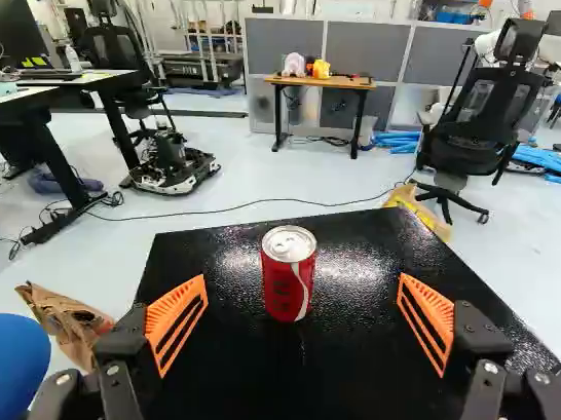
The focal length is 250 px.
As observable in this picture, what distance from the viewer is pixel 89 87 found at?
1499 mm

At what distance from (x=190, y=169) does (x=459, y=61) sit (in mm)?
2878

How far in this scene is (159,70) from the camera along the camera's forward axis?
471.0cm

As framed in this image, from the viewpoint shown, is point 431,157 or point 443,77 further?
point 443,77

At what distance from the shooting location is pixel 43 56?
1.637 meters

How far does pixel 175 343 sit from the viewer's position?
0.139 metres

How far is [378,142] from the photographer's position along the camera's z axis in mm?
2811

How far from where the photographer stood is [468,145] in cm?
149.4

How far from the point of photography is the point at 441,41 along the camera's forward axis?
240.6 cm

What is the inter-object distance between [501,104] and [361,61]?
5.574ft

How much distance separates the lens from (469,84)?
1300mm

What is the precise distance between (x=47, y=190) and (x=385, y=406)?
2691mm

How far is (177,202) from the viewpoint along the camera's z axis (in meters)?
1.928

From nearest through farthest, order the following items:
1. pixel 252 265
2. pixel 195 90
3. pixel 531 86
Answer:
pixel 252 265 < pixel 531 86 < pixel 195 90

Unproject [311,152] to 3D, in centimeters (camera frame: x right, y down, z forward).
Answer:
(36.0, -63.9, 278.5)

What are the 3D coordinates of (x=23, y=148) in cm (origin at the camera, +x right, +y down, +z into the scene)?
(-237.3, -56.5, 242.0)

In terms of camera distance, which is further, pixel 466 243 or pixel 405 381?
pixel 466 243

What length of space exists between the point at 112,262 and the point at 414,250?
1.588 metres

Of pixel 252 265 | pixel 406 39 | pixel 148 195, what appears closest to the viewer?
pixel 252 265

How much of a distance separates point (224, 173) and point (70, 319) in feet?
5.511

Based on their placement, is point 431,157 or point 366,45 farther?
point 366,45

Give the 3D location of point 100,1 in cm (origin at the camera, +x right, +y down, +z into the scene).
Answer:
(-122.6, -142.1, 181.5)

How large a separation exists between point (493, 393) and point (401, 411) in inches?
6.65
